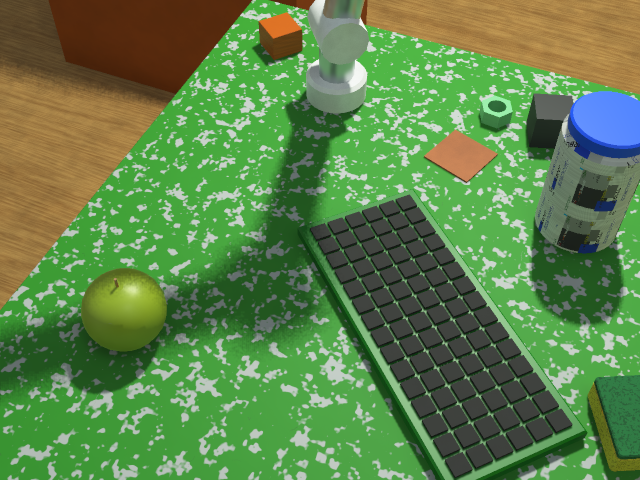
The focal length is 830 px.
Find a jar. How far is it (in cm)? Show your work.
Location: (591, 173)
Edges: (570, 251), (619, 93)
Size in the image = √((619 - 570)² + (251 - 93)²) = 165 px
Physical size ≈ 15.7 cm
Depth = focal length × physical size / size in the image = 830 × 15.7 / 165 = 79.0 cm
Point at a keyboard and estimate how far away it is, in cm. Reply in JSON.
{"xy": [438, 341], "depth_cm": 73.4}
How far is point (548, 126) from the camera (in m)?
0.89
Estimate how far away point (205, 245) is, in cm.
82.4
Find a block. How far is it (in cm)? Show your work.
Location: (280, 36)
Edges: (260, 42), (301, 29)
Size in the image = √((301 - 260)² + (42 - 29)²) = 43 px
Physical size ≈ 5.5 cm
Depth = focal length × physical size / size in the image = 830 × 5.5 / 43 = 106.2 cm
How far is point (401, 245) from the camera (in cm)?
80.8
